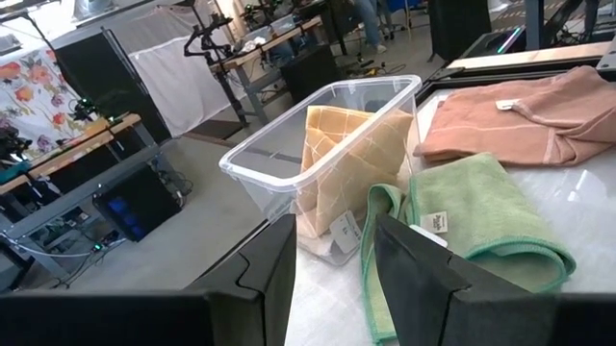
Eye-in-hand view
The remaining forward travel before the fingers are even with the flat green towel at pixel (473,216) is 19.9 cm.
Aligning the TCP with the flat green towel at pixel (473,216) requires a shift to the right.
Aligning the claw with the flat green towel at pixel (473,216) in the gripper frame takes 16.2 cm to the right and 9.7 cm down.
